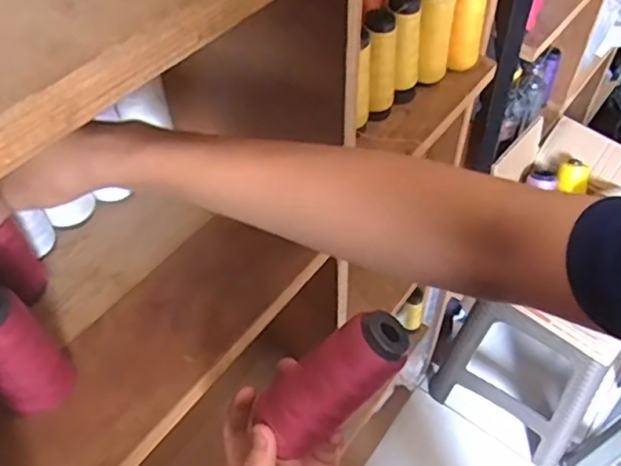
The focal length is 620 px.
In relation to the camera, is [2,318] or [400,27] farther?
[400,27]

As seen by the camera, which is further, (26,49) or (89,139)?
(89,139)

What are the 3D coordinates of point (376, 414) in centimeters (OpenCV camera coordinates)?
(15.1, 41.1, 138.2)

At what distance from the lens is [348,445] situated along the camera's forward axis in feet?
4.540

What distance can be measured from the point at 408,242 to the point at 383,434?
3.773 feet

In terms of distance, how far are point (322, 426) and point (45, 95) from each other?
22.2cm

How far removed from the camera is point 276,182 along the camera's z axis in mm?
353

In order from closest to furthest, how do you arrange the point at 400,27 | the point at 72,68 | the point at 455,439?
the point at 72,68 → the point at 400,27 → the point at 455,439

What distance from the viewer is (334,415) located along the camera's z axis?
0.353 m

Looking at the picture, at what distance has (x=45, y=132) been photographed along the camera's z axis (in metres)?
0.263

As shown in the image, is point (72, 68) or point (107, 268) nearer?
point (72, 68)

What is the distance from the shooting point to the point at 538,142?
1.081 m

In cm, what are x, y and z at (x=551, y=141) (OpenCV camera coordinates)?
(43.4, -16.4, 108.2)

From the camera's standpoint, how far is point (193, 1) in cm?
29.9

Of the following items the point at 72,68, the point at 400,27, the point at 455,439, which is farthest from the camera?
the point at 455,439

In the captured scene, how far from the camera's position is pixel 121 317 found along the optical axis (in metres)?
0.517

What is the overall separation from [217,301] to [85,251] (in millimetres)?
126

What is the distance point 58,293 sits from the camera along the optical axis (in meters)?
0.533

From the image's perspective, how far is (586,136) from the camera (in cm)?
106.2

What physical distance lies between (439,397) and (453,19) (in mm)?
1040

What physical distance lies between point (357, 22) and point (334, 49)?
2.8 cm

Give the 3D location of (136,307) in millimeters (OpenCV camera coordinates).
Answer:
(-140, 62, 522)

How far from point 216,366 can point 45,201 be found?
0.590 feet
